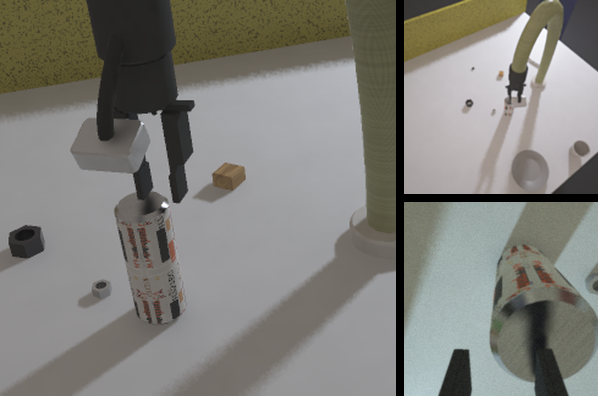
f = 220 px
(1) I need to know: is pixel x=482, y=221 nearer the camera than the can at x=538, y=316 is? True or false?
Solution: False
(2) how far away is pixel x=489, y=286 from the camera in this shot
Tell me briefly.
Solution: Maybe 23.3 centimetres.
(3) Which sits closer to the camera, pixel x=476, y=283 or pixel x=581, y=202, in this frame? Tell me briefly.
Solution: Closer: pixel x=581, y=202
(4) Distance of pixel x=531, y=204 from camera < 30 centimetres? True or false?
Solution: True
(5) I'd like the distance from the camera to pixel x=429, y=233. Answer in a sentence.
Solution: The depth is 21.2 centimetres.
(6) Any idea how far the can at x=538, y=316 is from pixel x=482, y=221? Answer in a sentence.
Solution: I'd say 14.3 centimetres.
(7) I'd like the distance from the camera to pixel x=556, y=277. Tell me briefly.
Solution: 11.4 centimetres, roughly.
